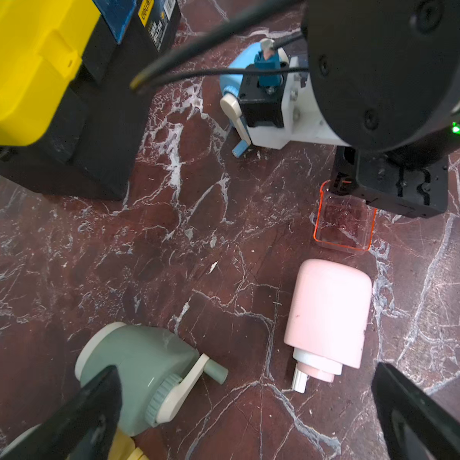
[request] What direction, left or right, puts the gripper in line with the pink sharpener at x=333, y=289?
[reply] right
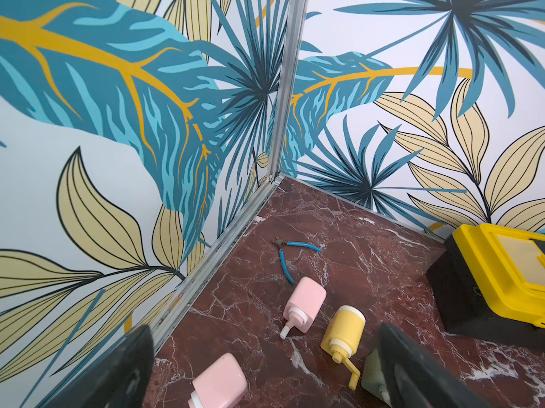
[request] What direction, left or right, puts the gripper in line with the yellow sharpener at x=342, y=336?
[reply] right
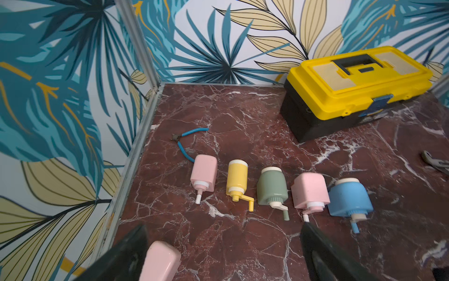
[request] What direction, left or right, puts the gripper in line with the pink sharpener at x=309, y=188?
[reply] right
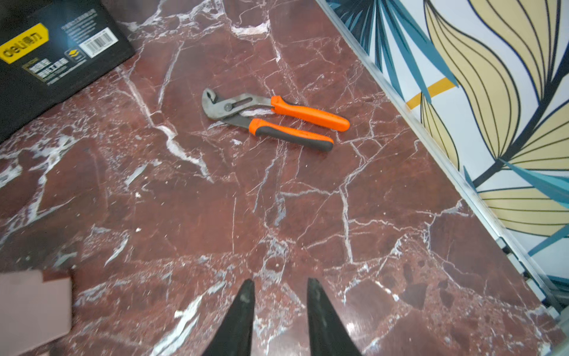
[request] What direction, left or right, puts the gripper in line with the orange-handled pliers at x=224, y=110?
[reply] left
